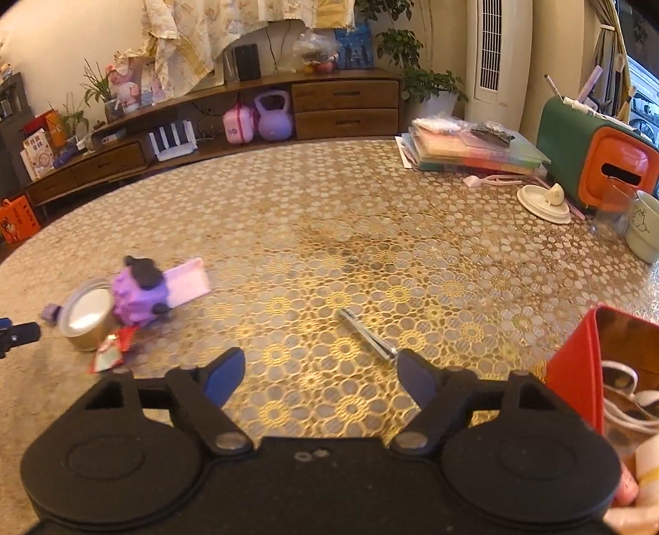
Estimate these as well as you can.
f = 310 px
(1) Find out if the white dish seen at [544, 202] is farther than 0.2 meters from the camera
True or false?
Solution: true
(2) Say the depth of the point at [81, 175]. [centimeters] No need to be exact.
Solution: around 135 centimeters
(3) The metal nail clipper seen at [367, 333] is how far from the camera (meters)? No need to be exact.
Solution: around 0.21 meters
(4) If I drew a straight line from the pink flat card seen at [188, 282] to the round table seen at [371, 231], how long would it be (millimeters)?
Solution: around 187 millimeters
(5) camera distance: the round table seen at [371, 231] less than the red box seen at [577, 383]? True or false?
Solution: false
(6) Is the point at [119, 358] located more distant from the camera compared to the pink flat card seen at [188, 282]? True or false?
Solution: false
